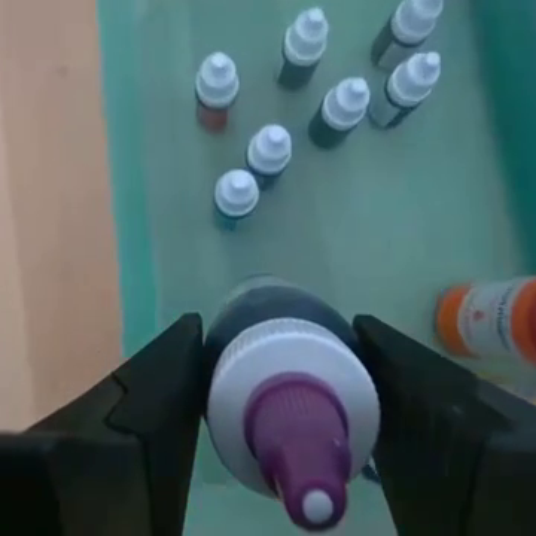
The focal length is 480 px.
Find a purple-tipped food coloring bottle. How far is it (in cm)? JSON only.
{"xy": [282, 402], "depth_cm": 6.7}
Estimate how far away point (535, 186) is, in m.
0.222
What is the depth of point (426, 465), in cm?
7.3
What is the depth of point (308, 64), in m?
0.209
